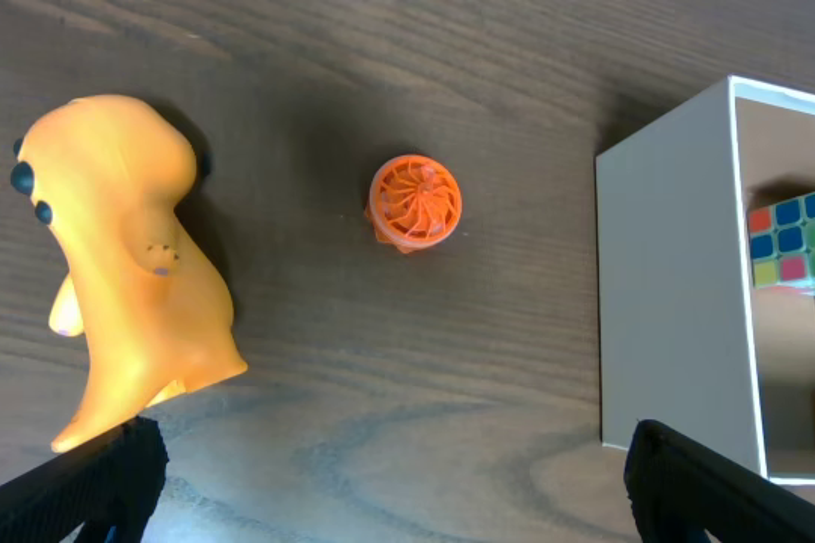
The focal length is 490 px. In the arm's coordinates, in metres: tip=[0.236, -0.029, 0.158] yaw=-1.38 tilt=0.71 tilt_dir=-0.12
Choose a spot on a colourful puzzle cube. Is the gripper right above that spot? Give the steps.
Colourful puzzle cube: at (809, 231)
Going straight down, the gripper lands at: (301, 403)
Offset right in the picture: about 0.309 m
Offset up in the picture: about 0.107 m
Picture right, in the arm's axes = (cos(yaw), sin(yaw)) = (cos(-1.38), sin(-1.38)) = (0.190, -0.982)
Picture up, in the arm's axes = (-sin(yaw), cos(yaw)) = (0.982, 0.190)
Move = offset right * picture right + offset up * picture up = 0.309 * (0.190, -0.982) + 0.107 * (0.982, 0.190) = (0.164, -0.283) m
Target = tip + move = (0.236, -0.029) + (0.164, -0.283) = (0.400, -0.312) m
Length of the move = sqrt(0.164^2 + (-0.283)^2) = 0.327 m
Lined up (within 0.02 m)? 0.327 >= 0.02, so no
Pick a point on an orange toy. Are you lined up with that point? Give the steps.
Orange toy: at (104, 172)
Going straight down, the gripper lands at: (301, 403)
Offset right in the picture: about -0.089 m
Offset up in the picture: about 0.093 m
Picture right, in the arm's axes = (cos(yaw), sin(yaw)) = (cos(-1.38), sin(-1.38)) = (0.190, -0.982)
Picture up, in the arm's axes = (-sin(yaw), cos(yaw)) = (0.982, 0.190)
Move = offset right * picture right + offset up * picture up = -0.089 * (0.190, -0.982) + 0.093 * (0.982, 0.190) = (0.074, 0.105) m
Target = tip + move = (0.236, -0.029) + (0.074, 0.105) = (0.310, 0.076) m
Length of the move = sqrt(0.074^2 + 0.105^2) = 0.128 m
Lined up (within 0.02 m)? 0.128 >= 0.02, so no
